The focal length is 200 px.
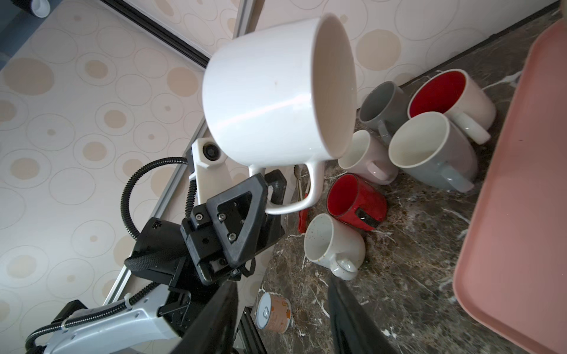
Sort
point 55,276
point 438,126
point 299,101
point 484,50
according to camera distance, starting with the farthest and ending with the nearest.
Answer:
1. point 55,276
2. point 484,50
3. point 438,126
4. point 299,101

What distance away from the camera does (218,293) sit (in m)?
0.081

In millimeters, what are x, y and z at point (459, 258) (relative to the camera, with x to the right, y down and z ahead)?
(220, 97, 247)

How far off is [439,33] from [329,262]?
48.4 cm

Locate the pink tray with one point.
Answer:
(521, 214)

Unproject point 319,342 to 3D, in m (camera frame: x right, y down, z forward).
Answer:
(0.072, 0.314, 0.397)

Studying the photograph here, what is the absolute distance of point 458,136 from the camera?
245 millimetres

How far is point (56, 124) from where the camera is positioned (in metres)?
0.590

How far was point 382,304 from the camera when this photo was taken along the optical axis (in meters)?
0.321

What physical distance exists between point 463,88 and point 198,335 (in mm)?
415

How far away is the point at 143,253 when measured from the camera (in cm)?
22.2

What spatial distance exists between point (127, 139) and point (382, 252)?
794 millimetres

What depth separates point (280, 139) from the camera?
120 millimetres

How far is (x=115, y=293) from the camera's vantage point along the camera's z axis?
0.595 metres

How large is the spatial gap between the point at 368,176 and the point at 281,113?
32.5 centimetres

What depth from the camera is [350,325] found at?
0.214 feet

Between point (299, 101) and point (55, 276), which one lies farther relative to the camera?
point (55, 276)

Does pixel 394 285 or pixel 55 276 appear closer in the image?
pixel 394 285
